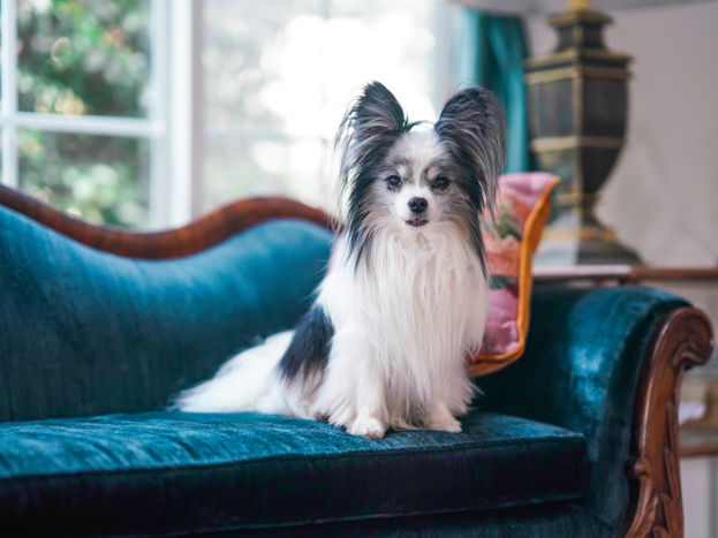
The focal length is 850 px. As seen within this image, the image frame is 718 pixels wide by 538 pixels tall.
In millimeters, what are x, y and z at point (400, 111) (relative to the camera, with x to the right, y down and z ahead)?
(90, -341, 1838)

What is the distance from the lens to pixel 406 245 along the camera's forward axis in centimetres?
185

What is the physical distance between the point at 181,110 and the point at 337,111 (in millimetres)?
607

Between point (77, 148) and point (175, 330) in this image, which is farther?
point (77, 148)

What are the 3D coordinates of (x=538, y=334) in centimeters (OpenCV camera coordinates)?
(46, 17, 216)

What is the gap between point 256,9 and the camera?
309cm

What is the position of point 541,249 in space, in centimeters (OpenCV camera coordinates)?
(62, -7, 288)

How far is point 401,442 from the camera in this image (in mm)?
1710

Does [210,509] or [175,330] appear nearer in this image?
[210,509]

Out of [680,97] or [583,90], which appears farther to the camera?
[680,97]

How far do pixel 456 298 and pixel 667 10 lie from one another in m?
2.29

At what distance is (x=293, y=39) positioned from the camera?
315 cm

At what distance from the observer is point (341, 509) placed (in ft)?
5.34

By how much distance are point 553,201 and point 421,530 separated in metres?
1.82

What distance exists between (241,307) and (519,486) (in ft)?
3.09

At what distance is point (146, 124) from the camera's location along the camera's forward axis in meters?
2.93

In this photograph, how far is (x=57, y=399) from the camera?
6.57ft

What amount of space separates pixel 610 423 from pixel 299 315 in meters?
0.94

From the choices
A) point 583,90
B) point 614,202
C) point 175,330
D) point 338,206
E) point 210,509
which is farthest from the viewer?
point 614,202

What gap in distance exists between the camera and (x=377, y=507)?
166 cm

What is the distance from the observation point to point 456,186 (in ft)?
6.03

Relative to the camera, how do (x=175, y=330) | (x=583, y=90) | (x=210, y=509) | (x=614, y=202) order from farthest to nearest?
(x=614, y=202), (x=583, y=90), (x=175, y=330), (x=210, y=509)

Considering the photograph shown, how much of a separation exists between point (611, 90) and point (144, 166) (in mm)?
1608
